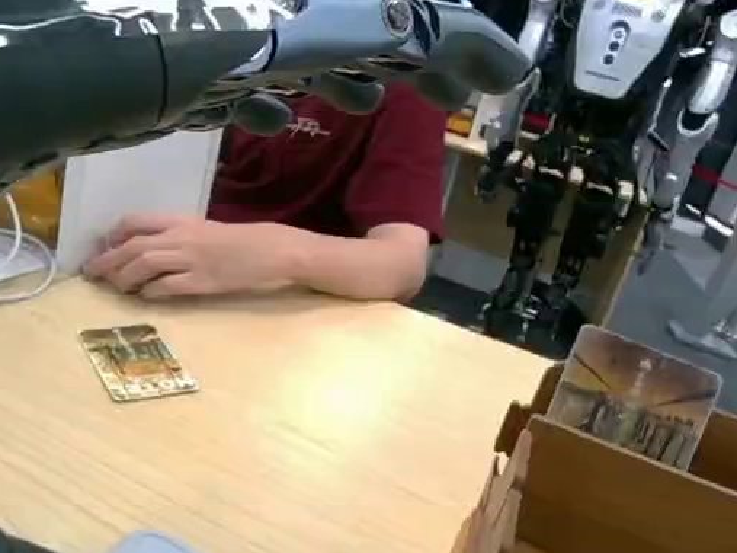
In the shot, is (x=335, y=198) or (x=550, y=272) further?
(x=550, y=272)

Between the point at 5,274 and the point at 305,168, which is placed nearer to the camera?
the point at 5,274

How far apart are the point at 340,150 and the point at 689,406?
0.646 meters

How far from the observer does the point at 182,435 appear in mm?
355

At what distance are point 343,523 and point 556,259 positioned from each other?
191.6 cm

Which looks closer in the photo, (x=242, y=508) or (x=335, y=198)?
(x=242, y=508)

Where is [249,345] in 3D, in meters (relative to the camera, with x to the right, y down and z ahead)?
(-0.090, 0.052, 0.475)

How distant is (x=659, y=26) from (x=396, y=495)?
180.7cm

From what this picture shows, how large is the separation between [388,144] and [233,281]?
30.6 centimetres

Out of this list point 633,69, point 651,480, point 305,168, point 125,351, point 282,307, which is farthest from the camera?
point 633,69

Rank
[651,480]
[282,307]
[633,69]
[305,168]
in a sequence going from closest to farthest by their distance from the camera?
[651,480] → [282,307] → [305,168] → [633,69]

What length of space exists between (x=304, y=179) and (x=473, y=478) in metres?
0.538

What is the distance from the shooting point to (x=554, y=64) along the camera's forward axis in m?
1.964

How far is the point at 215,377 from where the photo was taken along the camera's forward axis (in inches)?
16.58

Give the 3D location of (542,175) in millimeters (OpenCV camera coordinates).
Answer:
(549, -319, 1952)

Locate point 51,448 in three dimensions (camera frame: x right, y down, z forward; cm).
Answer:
(-16.1, 8.8, 31.7)

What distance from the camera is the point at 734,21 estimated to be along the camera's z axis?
1692 millimetres

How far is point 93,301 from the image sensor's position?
1.533 ft

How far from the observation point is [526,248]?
2085mm

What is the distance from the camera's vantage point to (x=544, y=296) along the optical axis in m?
2.167

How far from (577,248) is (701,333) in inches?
56.66

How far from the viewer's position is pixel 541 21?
76.32 inches

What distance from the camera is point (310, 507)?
32.7 centimetres
